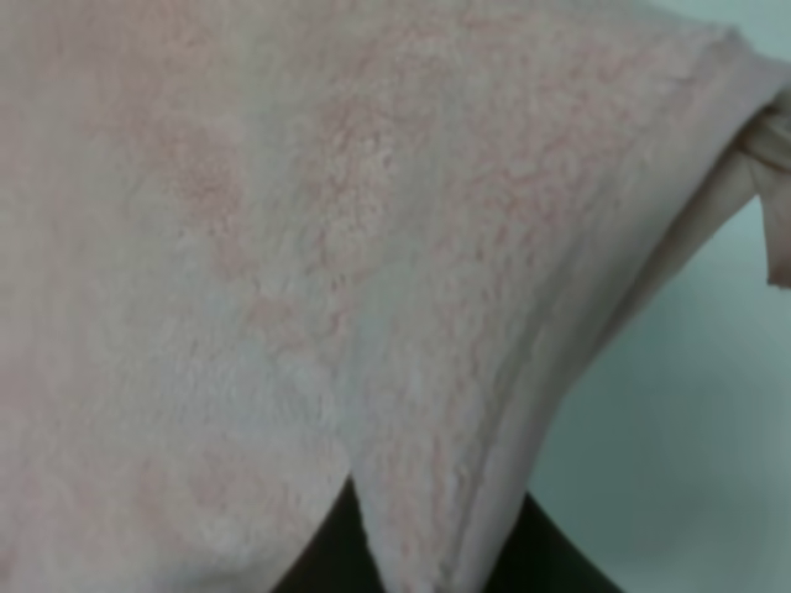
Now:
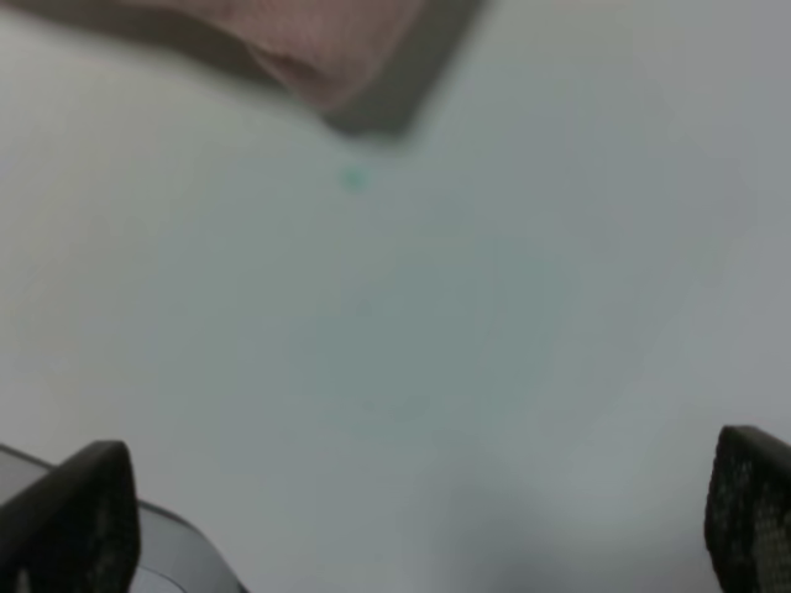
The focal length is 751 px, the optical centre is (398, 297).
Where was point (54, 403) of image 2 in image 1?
out of view
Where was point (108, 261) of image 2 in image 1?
out of view
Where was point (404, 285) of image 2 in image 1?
out of view
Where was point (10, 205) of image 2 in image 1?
out of view
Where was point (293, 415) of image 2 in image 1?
out of view
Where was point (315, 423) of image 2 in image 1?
out of view
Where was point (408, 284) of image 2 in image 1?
out of view
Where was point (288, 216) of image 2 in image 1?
out of view
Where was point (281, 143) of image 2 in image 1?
out of view
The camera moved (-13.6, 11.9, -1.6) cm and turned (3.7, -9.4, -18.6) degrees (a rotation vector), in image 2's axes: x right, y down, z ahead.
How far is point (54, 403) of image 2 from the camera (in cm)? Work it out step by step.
Same point in image 1: out of view, so can't triangulate
Depth ≈ 30.0 cm
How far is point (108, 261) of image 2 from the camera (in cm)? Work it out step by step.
Same point in image 1: out of view, so can't triangulate
Depth ≈ 29.2 cm
